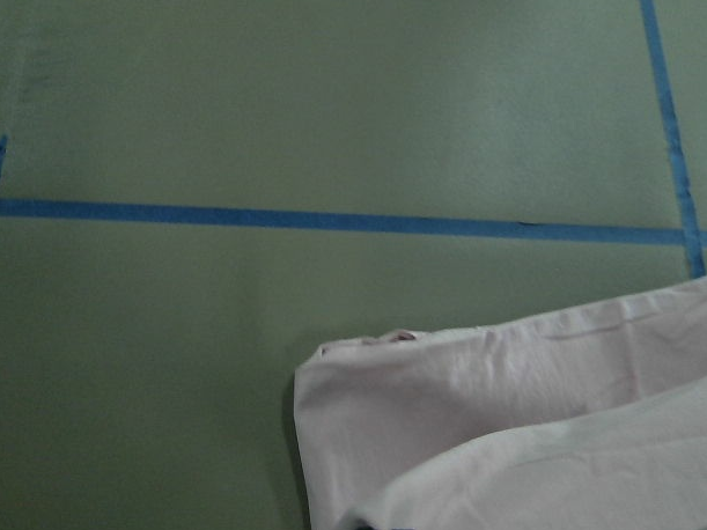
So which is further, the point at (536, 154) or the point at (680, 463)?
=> The point at (536, 154)
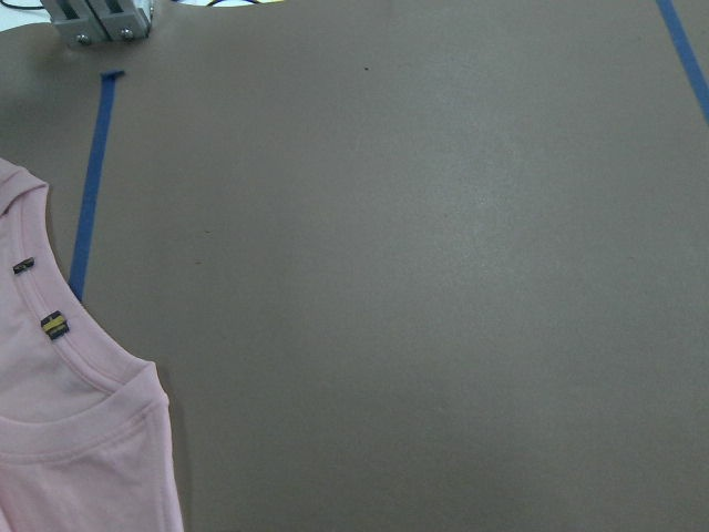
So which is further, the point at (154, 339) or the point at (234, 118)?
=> The point at (234, 118)
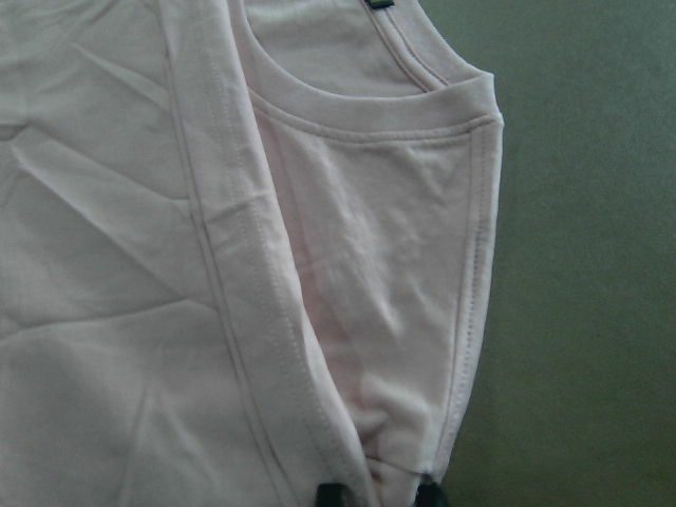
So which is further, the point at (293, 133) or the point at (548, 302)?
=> The point at (293, 133)
